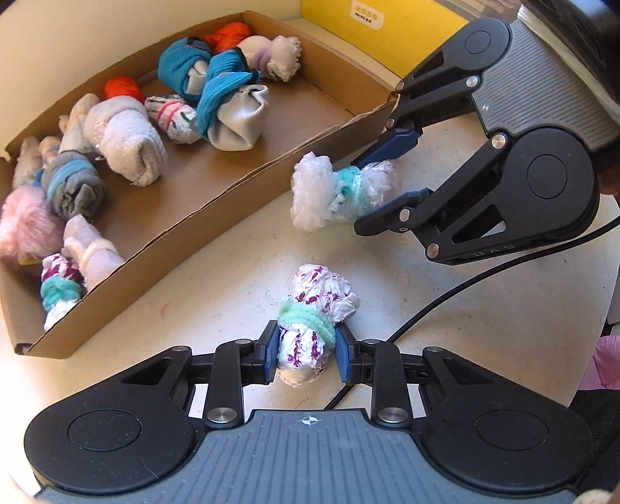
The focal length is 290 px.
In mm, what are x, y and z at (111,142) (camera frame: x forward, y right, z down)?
(148, -133, -80)

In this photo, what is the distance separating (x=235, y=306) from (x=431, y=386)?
12.7 centimetres

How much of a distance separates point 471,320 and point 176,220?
21.8 cm

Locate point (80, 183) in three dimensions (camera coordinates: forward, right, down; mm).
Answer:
(150, -160, -55)

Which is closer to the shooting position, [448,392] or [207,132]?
[448,392]

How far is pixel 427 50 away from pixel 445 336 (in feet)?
0.888

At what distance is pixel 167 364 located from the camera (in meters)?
0.087

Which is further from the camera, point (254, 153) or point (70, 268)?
point (254, 153)

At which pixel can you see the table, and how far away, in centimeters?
(216, 295), 17.7 centimeters

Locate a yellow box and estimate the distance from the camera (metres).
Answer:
(380,26), 0.246 metres

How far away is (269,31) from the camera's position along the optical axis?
23.7 centimetres

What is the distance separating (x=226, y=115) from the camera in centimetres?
17.8

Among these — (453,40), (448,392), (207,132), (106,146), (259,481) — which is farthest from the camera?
(207,132)

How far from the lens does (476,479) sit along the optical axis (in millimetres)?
37

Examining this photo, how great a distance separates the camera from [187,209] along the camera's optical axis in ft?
0.629

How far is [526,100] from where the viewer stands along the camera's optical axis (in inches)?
3.37

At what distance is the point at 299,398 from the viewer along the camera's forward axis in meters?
0.160

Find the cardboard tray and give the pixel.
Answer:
(216, 193)

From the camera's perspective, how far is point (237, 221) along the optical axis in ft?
0.632

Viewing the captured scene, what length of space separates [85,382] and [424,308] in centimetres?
23.8
